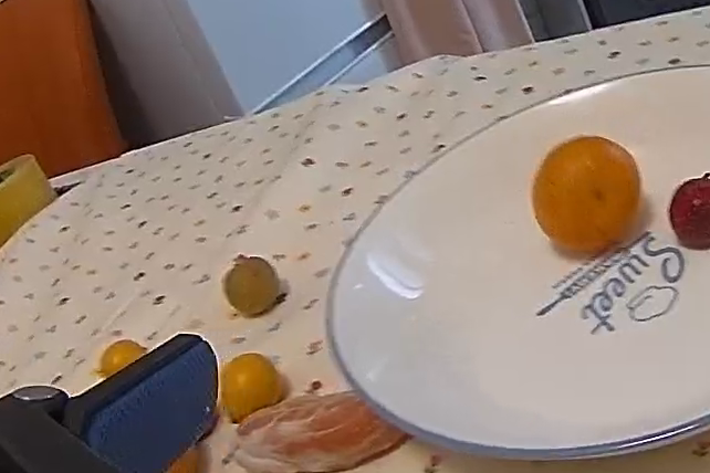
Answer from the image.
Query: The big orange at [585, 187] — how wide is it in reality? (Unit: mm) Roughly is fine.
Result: Looks like 41 millimeters.
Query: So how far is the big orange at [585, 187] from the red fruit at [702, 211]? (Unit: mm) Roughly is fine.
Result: It comes to 46 millimeters.
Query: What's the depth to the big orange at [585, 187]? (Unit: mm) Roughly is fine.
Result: 309 millimeters from the camera.
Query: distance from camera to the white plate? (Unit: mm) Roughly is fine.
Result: Approximately 298 millimeters.
